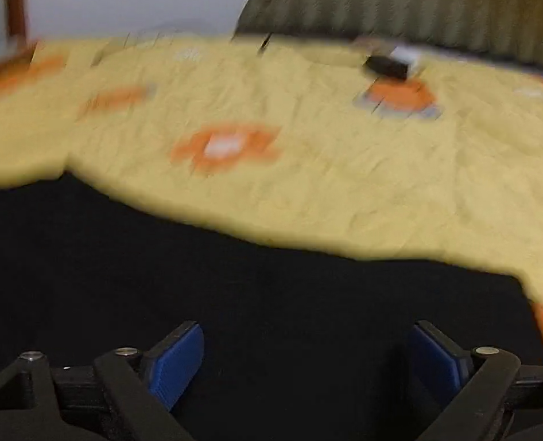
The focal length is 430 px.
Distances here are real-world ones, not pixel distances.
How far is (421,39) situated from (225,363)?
113.9 centimetres

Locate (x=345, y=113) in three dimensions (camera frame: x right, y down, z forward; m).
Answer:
(0.076, -0.112, 0.434)

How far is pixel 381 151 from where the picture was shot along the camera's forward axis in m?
0.36

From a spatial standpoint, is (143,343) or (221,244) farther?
(221,244)

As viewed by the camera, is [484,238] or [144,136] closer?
[484,238]

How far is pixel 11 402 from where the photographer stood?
0.07m

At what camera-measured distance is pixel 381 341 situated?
183 mm

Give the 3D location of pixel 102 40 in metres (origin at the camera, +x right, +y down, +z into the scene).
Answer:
(-0.359, -0.375, 0.794)

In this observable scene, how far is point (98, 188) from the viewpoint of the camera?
0.906 feet

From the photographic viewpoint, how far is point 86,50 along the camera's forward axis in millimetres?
723

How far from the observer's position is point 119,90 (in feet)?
1.65

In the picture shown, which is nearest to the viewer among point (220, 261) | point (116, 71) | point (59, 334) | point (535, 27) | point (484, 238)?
point (59, 334)

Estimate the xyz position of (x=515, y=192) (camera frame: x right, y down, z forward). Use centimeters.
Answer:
(20.1, -2.4, 31.3)

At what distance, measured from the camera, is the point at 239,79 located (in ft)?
1.74

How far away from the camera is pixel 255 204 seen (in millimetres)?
289

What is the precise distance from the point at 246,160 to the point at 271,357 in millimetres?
195

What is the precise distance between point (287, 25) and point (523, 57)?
0.70 metres

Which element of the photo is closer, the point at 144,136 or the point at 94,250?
the point at 94,250

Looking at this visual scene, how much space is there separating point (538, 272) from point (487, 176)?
12.5 centimetres

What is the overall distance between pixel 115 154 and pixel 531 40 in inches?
47.20

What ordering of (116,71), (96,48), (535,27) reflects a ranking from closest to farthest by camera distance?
(116,71)
(96,48)
(535,27)

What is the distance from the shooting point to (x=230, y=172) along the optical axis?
0.32 metres

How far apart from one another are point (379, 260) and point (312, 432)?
0.363 feet
